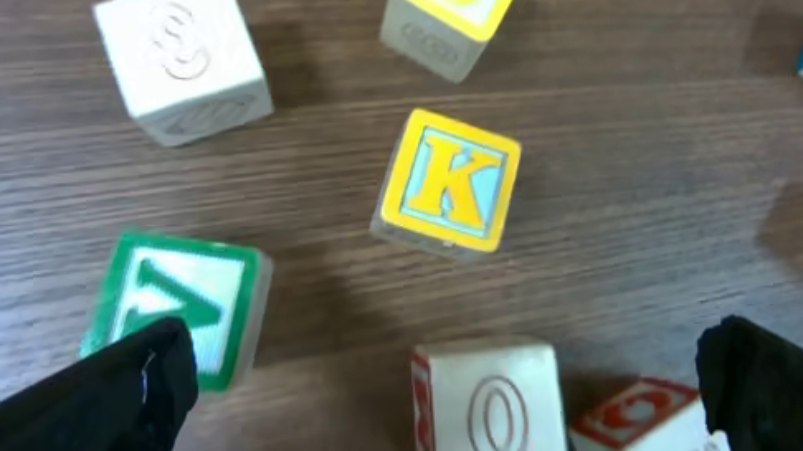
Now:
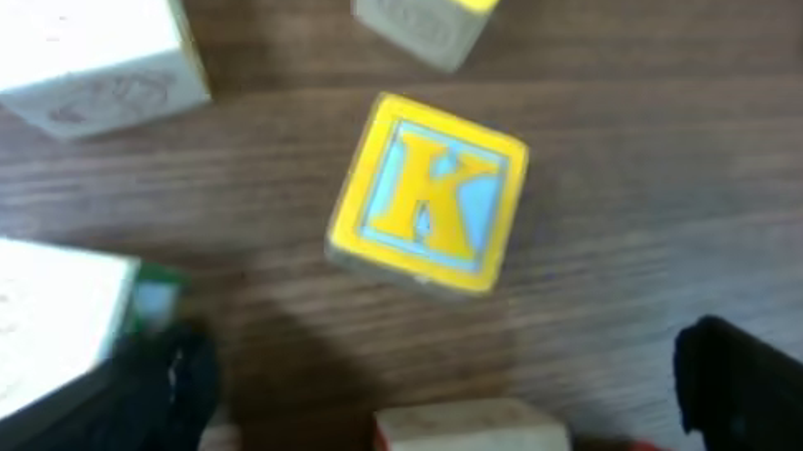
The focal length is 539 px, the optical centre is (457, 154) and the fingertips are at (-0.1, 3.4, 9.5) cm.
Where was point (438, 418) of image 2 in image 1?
[461, 344]
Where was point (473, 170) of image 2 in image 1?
[481, 164]
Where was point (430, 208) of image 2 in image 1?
[450, 192]
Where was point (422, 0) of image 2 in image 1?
[437, 32]
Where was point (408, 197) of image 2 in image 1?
[434, 184]
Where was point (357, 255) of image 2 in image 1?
[399, 227]
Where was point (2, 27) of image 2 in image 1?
[139, 68]
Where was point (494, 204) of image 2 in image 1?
[498, 188]
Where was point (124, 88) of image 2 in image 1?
[216, 108]
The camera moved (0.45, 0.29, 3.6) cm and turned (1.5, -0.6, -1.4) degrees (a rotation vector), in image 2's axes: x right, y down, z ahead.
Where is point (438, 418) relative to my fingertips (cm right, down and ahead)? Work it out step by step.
Match in image 1: (461, 344)
Lens distortion: small
Corrected for the turn = (461, 344) rotated by (-1.5, 0.6, 1.4) degrees = (462, 360)
Parallax in y = 360 - 418 = -58 px
Pixels from centre = 360 - 154 = 206 px
Depth = (focal length · move down - pixels from centre · move ahead) / parallax = (539 · 0.29 - 206 · 3.6) / (-58) = (156.31 - 741.6) / (-58) = -585.29 / (-58) = 10.1 cm
Right of the camera = (x - centre x) · depth / focal length = (438 - 457) · 10.1 / 539 = -0.4 cm
Down from the camera = (y - centre y) · depth / focal length = (418 - 154) · 10.1 / 539 = 4.9 cm
Offset = (right, down, depth) - fingertips = (-0.4, 4.9, 10.1) - (-0.1, 3.4, 9.5) = (-0.3, 1.5, 0.6) cm
Between the fingers? maybe
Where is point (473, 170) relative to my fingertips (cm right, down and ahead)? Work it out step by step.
Match in image 1: (481, 164)
Lens distortion: small
Corrected for the turn = (481, 164) rotated by (-1.5, 0.6, 1.4) degrees = (486, 179)
Parallax in x = 486 - 473 = 13 px
Pixels from centre = 486 - 457 = 29 px
Depth = (focal length · move right - pixels from centre · move ahead) / parallax = (539 · 0.45 - 29 · 3.6) / 13 = (242.55 - 104.4) / 13 = 138.15 / 13 = 10.6 cm
Right of the camera = (x - centre x) · depth / focal length = (473 - 457) · 10.6 / 539 = 0.3 cm
Down from the camera = (y - centre y) · depth / focal length = (170 - 154) · 10.6 / 539 = 0.3 cm
Offset = (right, down, depth) - fingertips = (0.3, 0.3, 10.6) - (-0.1, 3.4, 9.5) = (0.4, -3.1, 1.1) cm
Between the fingers? no
